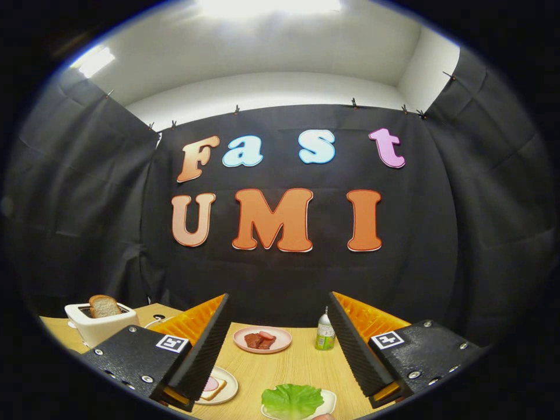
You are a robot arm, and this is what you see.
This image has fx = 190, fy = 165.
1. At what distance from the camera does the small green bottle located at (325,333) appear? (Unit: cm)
Roughly 41.6 cm
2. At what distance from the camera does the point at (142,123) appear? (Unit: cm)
Roughly 113.5 cm
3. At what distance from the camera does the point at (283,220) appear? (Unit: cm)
Roughly 84.3 cm
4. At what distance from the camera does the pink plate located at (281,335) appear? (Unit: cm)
Roughly 53.7 cm
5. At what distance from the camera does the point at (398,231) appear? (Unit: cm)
Roughly 74.7 cm
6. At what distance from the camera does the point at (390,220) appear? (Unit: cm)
Roughly 76.9 cm
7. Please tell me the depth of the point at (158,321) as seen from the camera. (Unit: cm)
Roughly 52.9 cm
